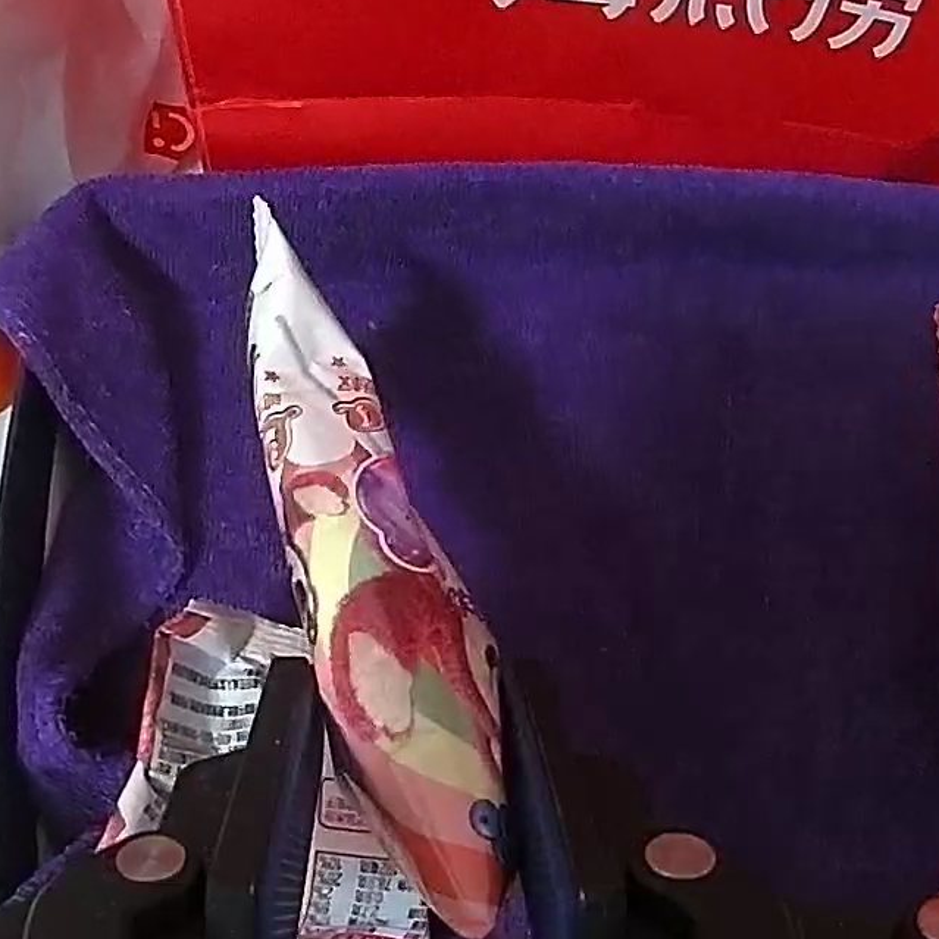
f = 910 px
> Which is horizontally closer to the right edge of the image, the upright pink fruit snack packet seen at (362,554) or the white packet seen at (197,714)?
the upright pink fruit snack packet
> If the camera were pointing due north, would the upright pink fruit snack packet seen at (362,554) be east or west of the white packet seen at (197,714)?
east
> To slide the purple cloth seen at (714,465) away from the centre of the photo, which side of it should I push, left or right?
left
